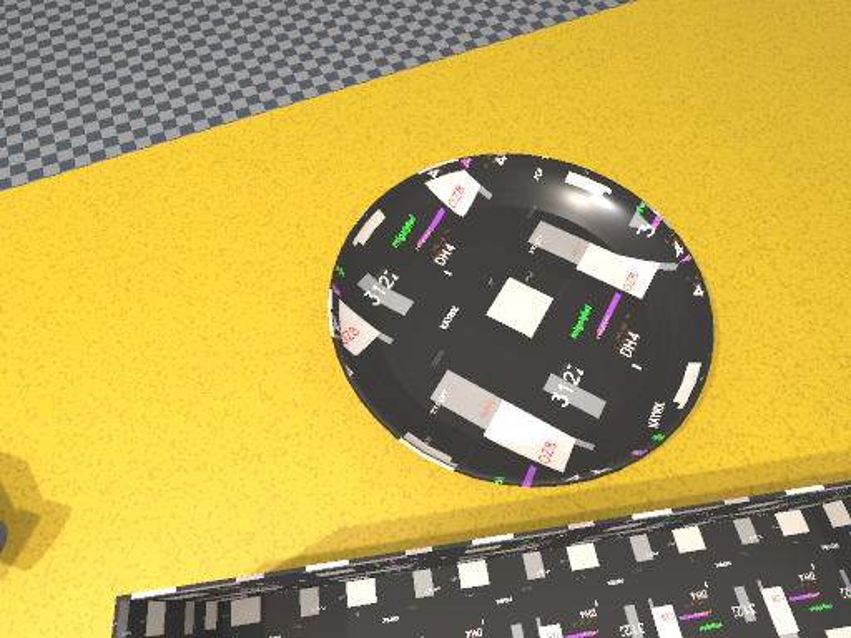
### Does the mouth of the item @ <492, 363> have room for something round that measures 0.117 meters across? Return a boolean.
true

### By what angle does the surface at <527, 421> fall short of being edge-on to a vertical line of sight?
90 deg

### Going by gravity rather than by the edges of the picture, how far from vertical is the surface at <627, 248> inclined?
58 deg

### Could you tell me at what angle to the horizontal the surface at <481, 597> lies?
0 deg

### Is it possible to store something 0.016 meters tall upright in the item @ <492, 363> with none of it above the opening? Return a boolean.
true

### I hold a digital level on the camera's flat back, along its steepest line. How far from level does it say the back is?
28 deg

